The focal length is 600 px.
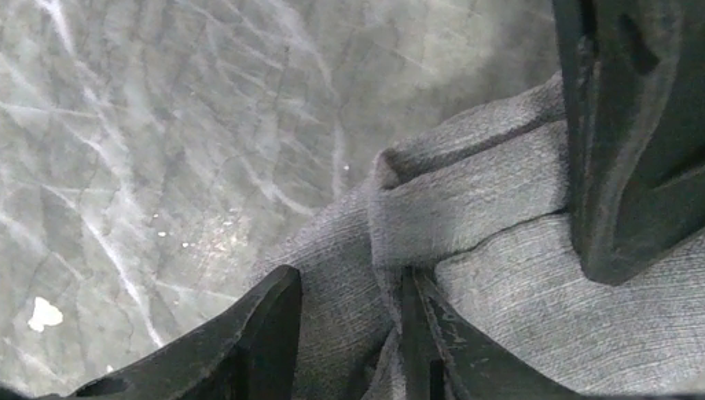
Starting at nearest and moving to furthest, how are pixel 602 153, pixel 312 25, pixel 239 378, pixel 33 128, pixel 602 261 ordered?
pixel 239 378 < pixel 602 153 < pixel 602 261 < pixel 312 25 < pixel 33 128

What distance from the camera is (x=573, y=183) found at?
12.4 cm

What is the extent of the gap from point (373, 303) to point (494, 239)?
0.03 metres

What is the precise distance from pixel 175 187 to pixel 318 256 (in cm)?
5.6

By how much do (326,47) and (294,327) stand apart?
79mm

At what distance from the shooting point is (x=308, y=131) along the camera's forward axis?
0.545ft

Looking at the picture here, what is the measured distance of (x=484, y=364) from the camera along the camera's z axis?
84 mm

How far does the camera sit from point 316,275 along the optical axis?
0.480 feet

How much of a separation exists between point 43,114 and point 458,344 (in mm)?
149

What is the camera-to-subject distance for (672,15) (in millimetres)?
66

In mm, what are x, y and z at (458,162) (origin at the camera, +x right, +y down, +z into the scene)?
(24, -8, 134)

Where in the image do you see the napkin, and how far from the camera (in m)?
[480, 204], 0.133 m

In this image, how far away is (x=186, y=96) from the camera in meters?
0.17

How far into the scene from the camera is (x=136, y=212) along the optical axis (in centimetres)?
18.1

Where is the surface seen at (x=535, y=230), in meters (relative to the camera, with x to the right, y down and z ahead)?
(0.044, 0.007, 0.142)

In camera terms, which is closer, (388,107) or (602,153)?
(602,153)

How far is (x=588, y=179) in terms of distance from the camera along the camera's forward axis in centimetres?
11.4

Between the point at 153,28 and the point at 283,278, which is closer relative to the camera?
the point at 283,278
